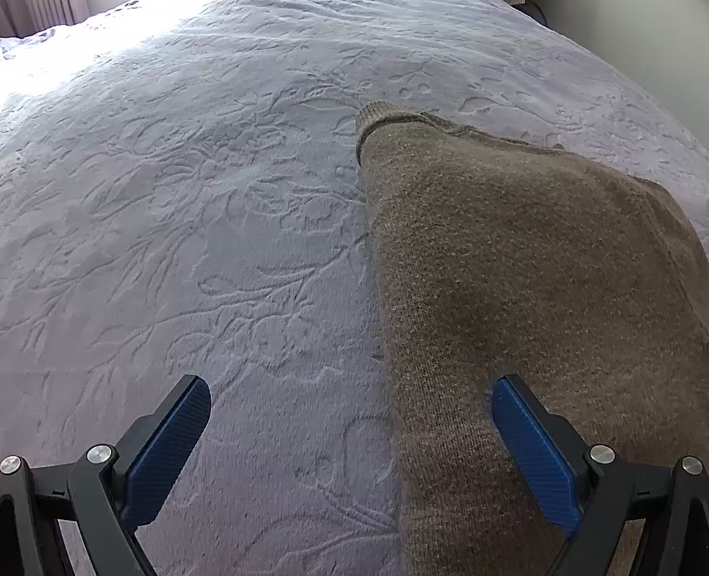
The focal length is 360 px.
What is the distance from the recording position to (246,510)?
119 mm

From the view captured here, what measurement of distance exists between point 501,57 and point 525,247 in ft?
1.112

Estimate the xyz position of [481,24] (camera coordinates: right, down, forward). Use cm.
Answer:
(19.6, -39.9, 41.6)

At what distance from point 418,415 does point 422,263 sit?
0.057m

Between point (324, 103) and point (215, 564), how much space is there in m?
0.306

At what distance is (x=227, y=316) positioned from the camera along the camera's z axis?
0.565ft

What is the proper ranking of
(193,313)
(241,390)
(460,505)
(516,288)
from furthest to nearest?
(193,313), (241,390), (516,288), (460,505)

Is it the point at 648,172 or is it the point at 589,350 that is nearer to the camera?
the point at 589,350

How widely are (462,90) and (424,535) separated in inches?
12.89

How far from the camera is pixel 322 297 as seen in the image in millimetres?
178

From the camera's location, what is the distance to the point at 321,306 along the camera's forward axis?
176 millimetres

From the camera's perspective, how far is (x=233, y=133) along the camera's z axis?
24.8 cm

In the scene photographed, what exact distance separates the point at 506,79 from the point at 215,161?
29.2cm

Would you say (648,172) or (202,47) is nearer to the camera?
(648,172)

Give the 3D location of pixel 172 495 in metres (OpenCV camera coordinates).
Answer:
(-0.077, 0.089, 0.120)

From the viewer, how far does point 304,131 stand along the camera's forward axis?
9.70 inches

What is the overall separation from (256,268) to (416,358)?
4.06 inches

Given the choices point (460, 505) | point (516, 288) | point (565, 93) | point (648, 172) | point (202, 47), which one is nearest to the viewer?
point (460, 505)

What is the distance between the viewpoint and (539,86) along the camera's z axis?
0.300m

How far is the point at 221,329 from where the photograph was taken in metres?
0.168

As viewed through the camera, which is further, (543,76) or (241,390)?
(543,76)

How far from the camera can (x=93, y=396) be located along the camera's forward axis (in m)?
0.144

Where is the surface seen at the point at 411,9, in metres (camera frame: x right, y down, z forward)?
(0.102, -0.488, 0.487)
